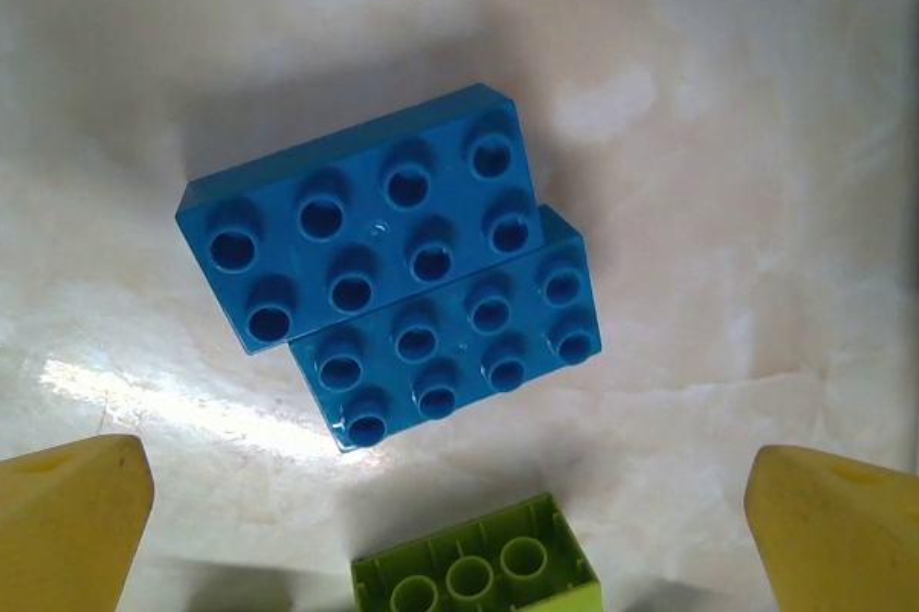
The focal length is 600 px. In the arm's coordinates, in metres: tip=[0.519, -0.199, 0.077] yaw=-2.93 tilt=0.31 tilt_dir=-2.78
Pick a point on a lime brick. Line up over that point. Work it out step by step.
Lime brick: at (475, 574)
Where the gripper would land: (399, 355)
Error right in the picture ≈ 0.022 m
Error up in the picture ≈ -0.083 m
Picture right, in the arm's axes = (cos(yaw), sin(yaw)) = (cos(-2.93), sin(-2.93)) = (-0.978, -0.210)
Picture up, in the arm's axes = (-sin(yaw), cos(yaw)) = (0.210, -0.978)
Move = error right × picture right + error up × picture up = 0.022 × (-0.978, -0.210) + (-0.083) × (0.210, -0.978) = (-0.039, 0.077) m
Target = tip + move = (0.519, -0.199) + (-0.039, 0.077) = (0.480, -0.122) m
Length of the move = √((-0.039)² + 0.077²) = 0.086 m
Already lined up (within 0.02 m)? 0.086 ≥ 0.02, so no
